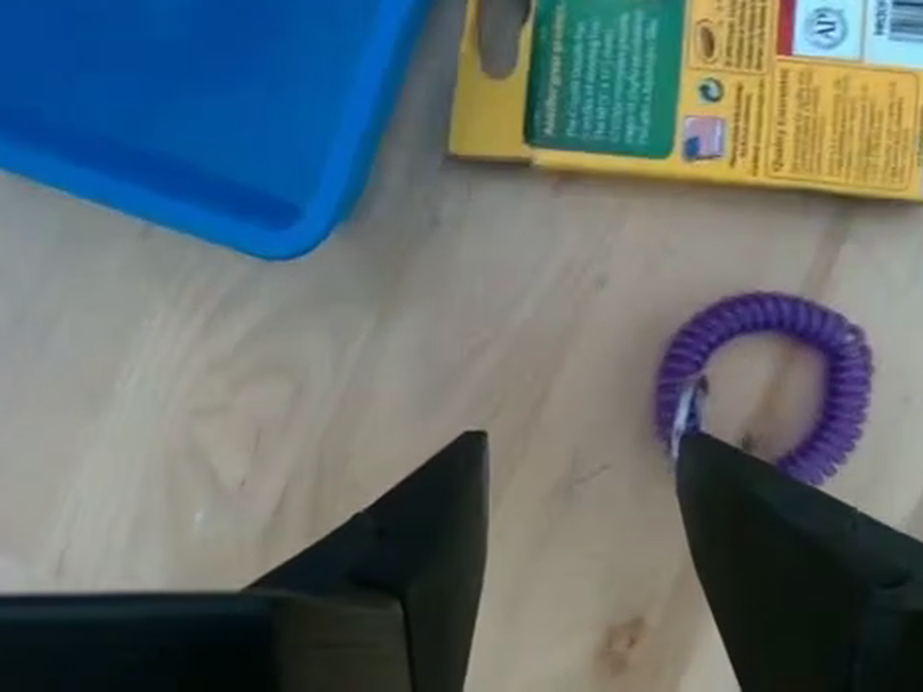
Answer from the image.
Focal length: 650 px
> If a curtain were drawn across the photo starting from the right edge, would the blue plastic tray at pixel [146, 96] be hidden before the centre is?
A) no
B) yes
A
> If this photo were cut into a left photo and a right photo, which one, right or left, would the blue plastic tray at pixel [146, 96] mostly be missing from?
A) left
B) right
B
